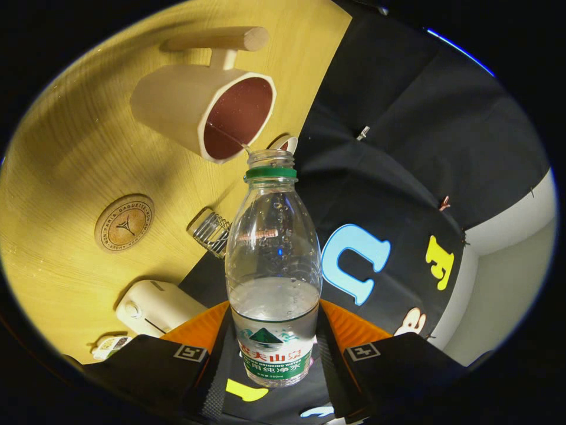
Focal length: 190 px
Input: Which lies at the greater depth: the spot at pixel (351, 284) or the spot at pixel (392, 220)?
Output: spot at pixel (392, 220)
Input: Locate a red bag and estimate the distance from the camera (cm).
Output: no red bag in view
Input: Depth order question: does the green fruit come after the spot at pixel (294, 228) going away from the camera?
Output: not in frame
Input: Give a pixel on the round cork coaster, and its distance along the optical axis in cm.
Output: (125, 223), 18 cm
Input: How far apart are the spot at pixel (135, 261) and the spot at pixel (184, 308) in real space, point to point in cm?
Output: 12
